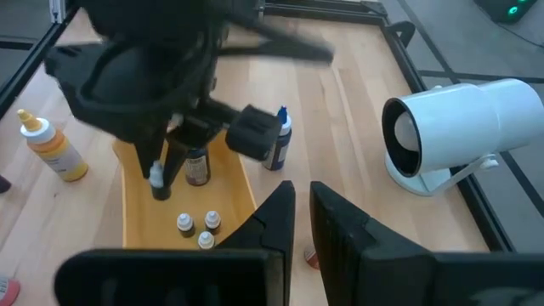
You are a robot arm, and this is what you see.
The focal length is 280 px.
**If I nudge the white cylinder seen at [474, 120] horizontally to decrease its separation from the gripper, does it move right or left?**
left

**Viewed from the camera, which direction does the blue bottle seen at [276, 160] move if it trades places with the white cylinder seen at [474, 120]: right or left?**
right

